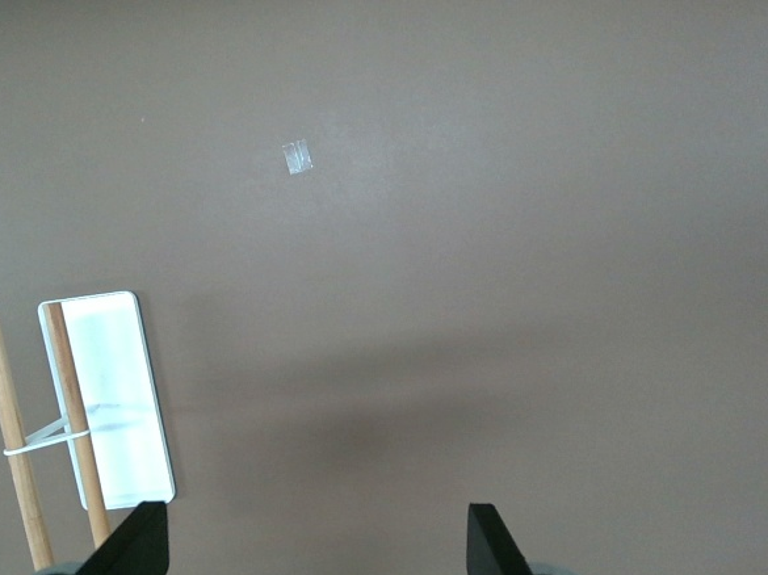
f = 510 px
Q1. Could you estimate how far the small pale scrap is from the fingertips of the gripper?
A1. Distance from the claw tips to the small pale scrap is estimated at 42.4 cm.

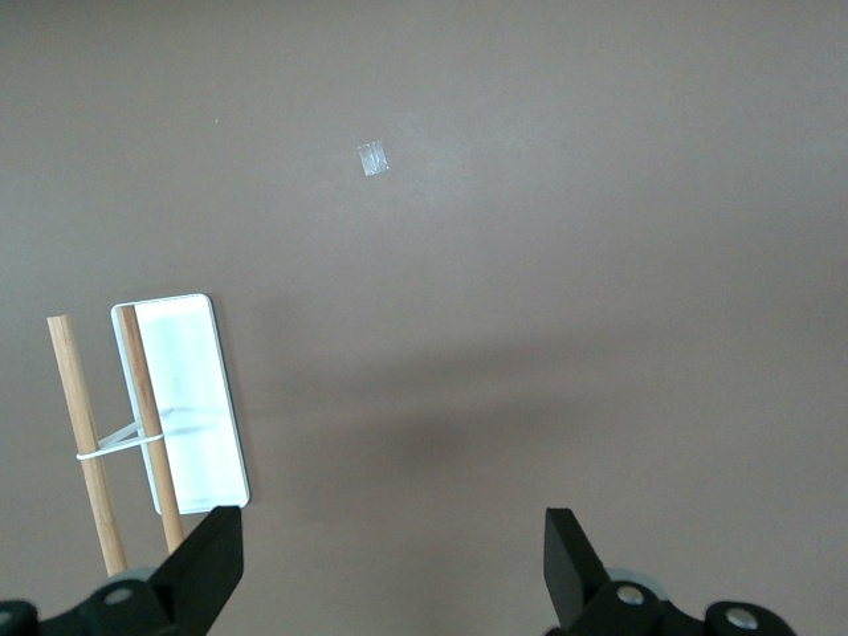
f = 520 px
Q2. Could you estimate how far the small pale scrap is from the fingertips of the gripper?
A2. Distance from the claw tips to the small pale scrap is estimated at 42.4 cm.

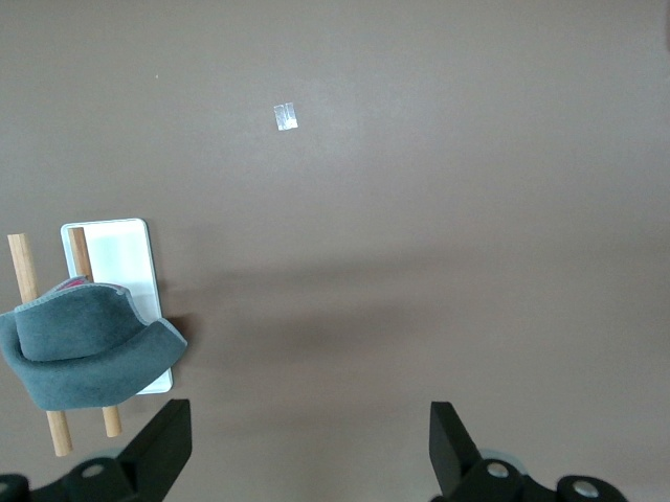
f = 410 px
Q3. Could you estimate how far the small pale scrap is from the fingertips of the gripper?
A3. Distance from the claw tips to the small pale scrap is estimated at 42.0 cm.

